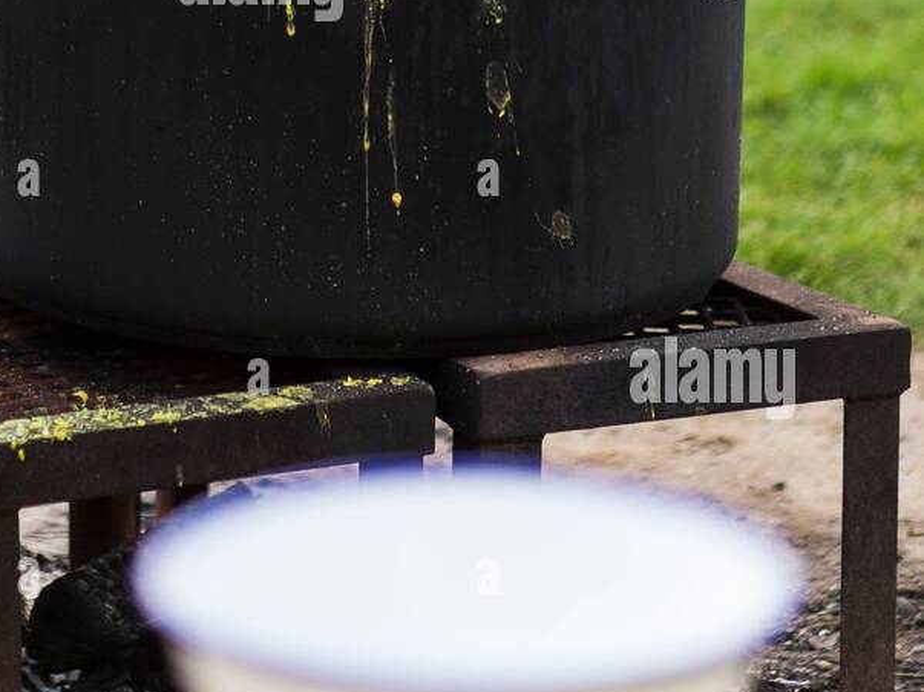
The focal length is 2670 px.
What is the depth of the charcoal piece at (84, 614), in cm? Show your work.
Edges: (23, 643), (161, 643)
Actual size ≈ 15.7 cm
Apparent size = 161 - 23 = 138 px
Distance = focal length · actual size / apparent size = 2670 · 15.7 / 138 = 303.8 cm
